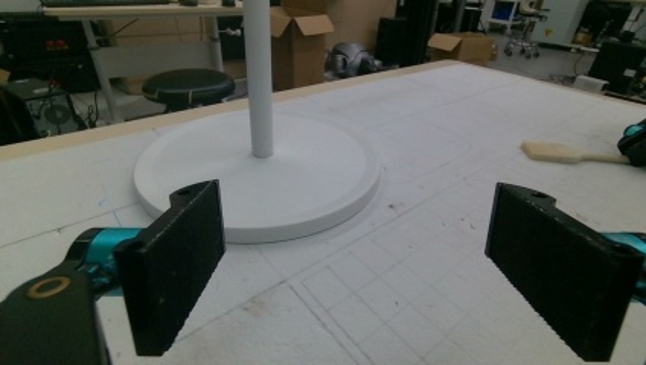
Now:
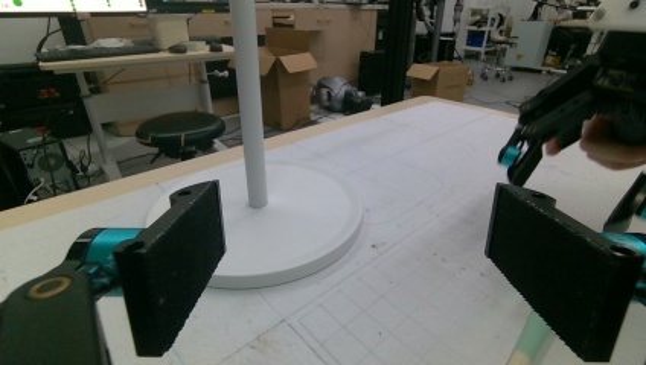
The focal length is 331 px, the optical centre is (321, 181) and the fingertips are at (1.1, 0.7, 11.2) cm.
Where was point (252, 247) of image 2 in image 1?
[252, 198]
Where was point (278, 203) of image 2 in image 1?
[284, 154]
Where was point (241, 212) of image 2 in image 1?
[243, 161]
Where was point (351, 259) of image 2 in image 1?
[364, 219]
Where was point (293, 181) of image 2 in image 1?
[303, 133]
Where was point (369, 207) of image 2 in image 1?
[387, 165]
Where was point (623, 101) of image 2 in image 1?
out of view
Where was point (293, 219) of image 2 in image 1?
[300, 172]
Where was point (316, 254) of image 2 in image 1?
[324, 211]
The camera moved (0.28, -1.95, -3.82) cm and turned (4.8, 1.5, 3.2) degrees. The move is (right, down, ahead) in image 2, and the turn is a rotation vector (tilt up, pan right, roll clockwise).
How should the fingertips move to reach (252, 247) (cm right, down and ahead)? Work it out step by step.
Same point in image 1: (252, 198)
Lens distortion: small
Corrected for the turn = (252, 198) rotated by (-4.8, -1.5, -3.2) degrees = (244, 230)
Disparity in y = 230 - 247 = -17 px
Pixels from centre = 230 - 181 = 49 px
Depth = (focal length × move down - pixels from centre × move ahead) / disparity = (331 × (-1.95) - 49 × (-3.82)) / (-17) = (-645.45 - (-187.18)) / (-17) = -458.27 / (-17) = 27.0 cm
Right of the camera = (x - centre x) × depth / focal length = (252 - 321) × 27.0 / 331 = -5.6 cm
Down from the camera = (y - centre y) × depth / focal length = (247 - 181) × 27.0 / 331 = 5.4 cm
Offset = (right, down, depth) - fingertips = (-5.6, 5.4, 27.0) - (1.1, 0.7, 11.2) = (-6.7, 4.7, 15.8) cm
If I closed now, would that point be between the fingertips? no
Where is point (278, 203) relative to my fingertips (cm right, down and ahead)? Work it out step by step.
Same point in image 1: (284, 154)
Lens distortion: small
Corrected for the turn = (284, 154) rotated by (-4.8, -1.5, -3.2) degrees = (275, 184)
Disparity in y = 184 - 203 = -19 px
Pixels from centre = 184 - 181 = 3 px
Depth = (focal length × move down - pixels from centre × move ahead) / disparity = (331 × (-1.95) - 3 × (-3.82)) / (-19) = (-645.45 - (-11.46)) / (-19) = -633.99 / (-19) = 33.4 cm
Right of the camera = (x - centre x) × depth / focal length = (278 - 321) × 33.4 / 331 = -4.3 cm
Down from the camera = (y - centre y) × depth / focal length = (203 - 181) × 33.4 / 331 = 2.2 cm
Offset = (right, down, depth) - fingertips = (-4.3, 2.2, 33.4) - (1.1, 0.7, 11.2) = (-5.4, 1.5, 22.2) cm
If I closed now, would that point be between the fingertips? no
